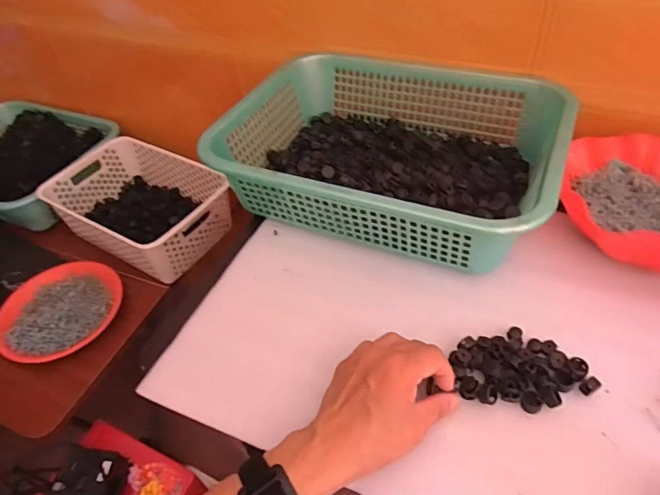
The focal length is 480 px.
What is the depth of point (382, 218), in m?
0.539
